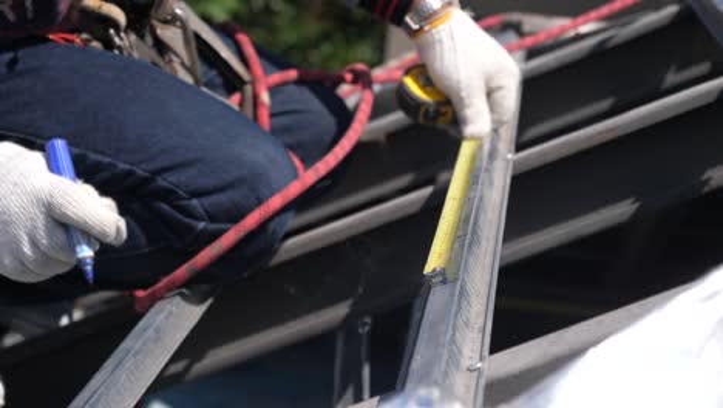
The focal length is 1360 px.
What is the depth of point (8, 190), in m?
1.15
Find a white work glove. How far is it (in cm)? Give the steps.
Pixel: (470, 73)
Edges: (437, 17), (501, 124)
Span in the image = sqrt((501 - 437)^2 + (124 - 17)^2) = 125 px
Real span ≈ 12.8 cm
Distance = focal length * real span / span in the image = 1360 * 12.8 / 125 = 139.3 cm
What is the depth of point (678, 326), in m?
1.03
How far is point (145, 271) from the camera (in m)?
1.32
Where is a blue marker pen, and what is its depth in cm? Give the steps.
Pixel: (74, 235)
Edges: (54, 139), (90, 283)
Span in the image = sqrt((90 - 54)^2 + (283 - 139)^2) = 148 px
Real span ≈ 12.8 cm
Distance = focal length * real span / span in the image = 1360 * 12.8 / 148 = 117.6 cm
